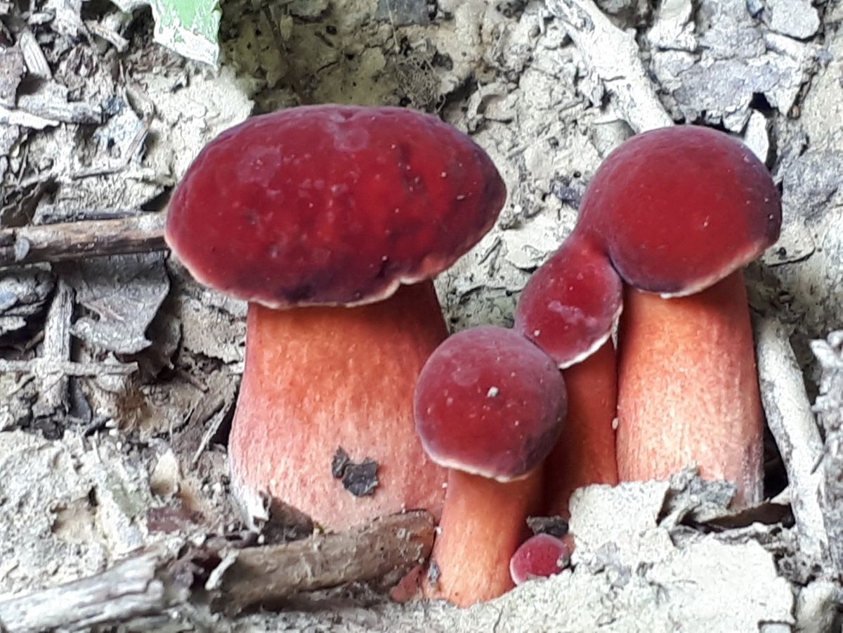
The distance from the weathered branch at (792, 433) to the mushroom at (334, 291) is 90 millimetres.
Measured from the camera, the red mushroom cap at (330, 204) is 208 millimetres away.
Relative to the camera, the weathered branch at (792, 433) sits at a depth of 237 millimetres.
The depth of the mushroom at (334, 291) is 211 millimetres.
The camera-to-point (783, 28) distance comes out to 297 millimetres.
